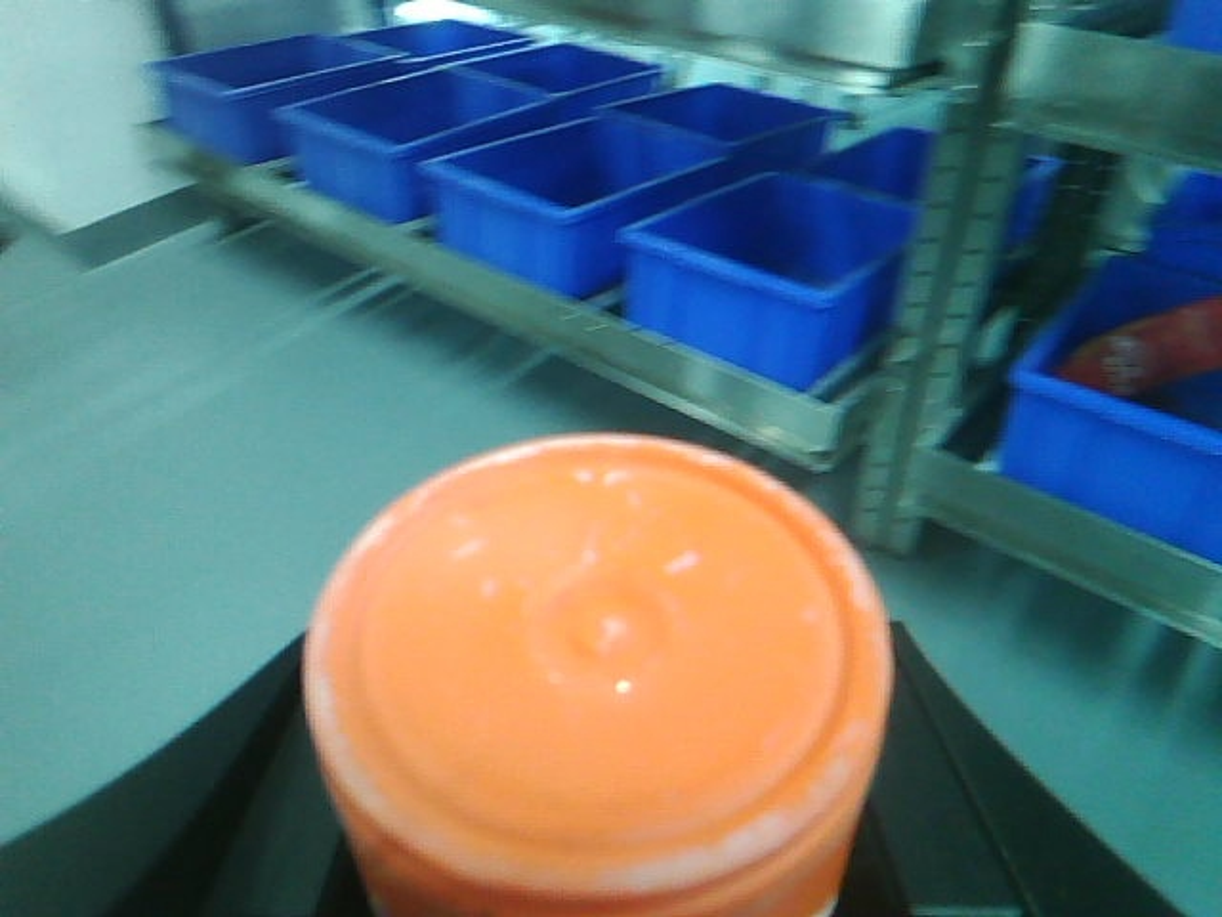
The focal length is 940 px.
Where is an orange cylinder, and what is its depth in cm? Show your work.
Pixel: (600, 658)
Edges: (304, 676), (890, 676)
Size in the image = 890 − 304 = 586 px
Actual size ≈ 5.5 cm
Depth = focal length × actual size ÷ size in the image = 940 × 5.5 ÷ 586 = 8.8 cm
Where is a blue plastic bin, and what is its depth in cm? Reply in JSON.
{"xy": [722, 297], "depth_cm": 131.3}
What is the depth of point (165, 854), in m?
0.076
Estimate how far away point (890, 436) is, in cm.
138.8
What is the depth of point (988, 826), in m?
0.086
